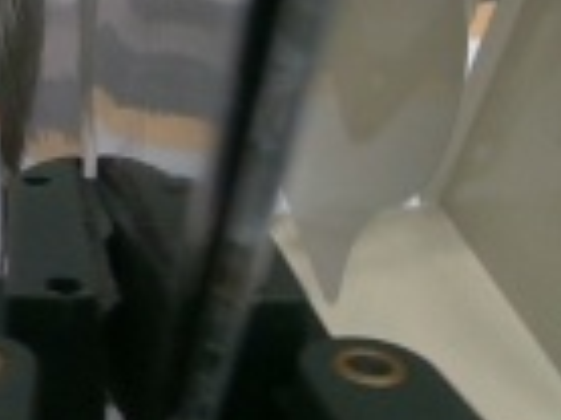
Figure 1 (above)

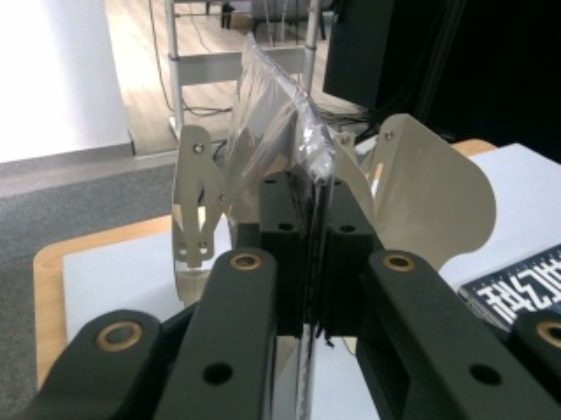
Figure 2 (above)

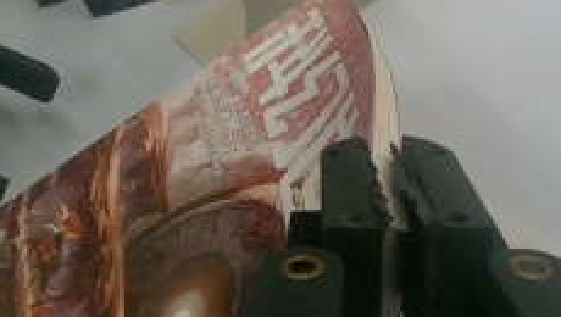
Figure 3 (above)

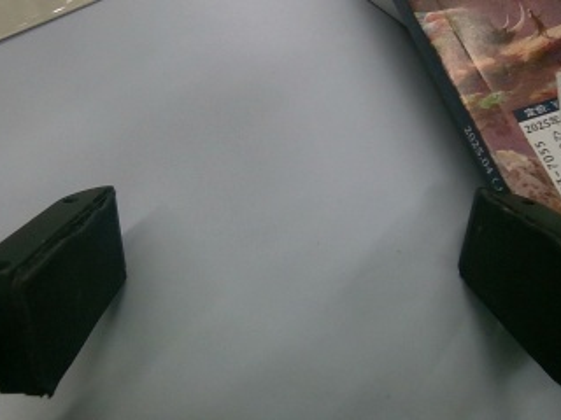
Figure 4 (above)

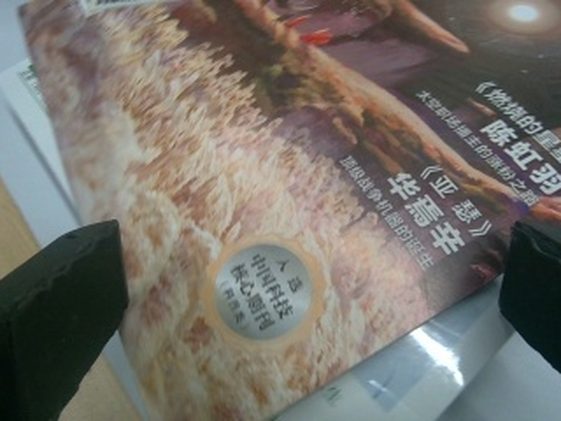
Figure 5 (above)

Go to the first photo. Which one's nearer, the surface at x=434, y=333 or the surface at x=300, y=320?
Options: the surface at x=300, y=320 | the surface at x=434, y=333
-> the surface at x=300, y=320
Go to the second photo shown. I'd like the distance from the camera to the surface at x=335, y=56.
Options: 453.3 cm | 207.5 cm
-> 207.5 cm
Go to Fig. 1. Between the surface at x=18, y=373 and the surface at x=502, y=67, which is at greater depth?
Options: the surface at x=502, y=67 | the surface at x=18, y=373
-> the surface at x=502, y=67
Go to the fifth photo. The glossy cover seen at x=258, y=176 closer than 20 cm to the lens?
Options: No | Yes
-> Yes
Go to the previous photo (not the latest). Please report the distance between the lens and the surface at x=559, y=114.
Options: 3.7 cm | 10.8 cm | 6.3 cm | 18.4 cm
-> 10.8 cm
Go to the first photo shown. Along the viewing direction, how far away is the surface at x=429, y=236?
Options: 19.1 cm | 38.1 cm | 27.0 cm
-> 38.1 cm
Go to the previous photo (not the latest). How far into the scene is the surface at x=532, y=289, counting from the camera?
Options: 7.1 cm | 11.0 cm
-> 7.1 cm
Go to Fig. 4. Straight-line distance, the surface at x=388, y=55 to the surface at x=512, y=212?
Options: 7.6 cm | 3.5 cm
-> 7.6 cm
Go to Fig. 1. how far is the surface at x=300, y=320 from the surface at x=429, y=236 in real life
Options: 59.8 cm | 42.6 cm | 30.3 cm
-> 30.3 cm
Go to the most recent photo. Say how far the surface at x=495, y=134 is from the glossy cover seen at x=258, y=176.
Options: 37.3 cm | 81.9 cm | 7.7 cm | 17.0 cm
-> 7.7 cm
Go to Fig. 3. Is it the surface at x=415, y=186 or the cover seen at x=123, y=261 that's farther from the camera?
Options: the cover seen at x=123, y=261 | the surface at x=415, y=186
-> the cover seen at x=123, y=261
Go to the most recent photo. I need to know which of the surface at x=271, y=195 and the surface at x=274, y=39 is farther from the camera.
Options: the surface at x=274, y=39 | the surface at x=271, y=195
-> the surface at x=274, y=39
